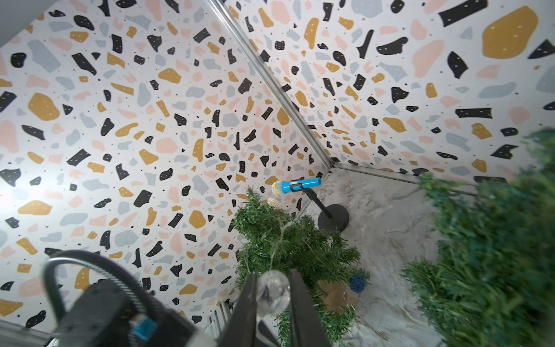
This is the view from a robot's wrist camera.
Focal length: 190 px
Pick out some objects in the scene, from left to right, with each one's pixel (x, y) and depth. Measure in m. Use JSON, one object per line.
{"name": "green artificial pine branch", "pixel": [298, 244], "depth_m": 0.389}
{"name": "black stand", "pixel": [333, 218], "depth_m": 0.676}
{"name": "brown cardboard piece", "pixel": [336, 295], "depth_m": 0.412}
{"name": "blue pom-pom", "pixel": [358, 284], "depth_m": 0.370}

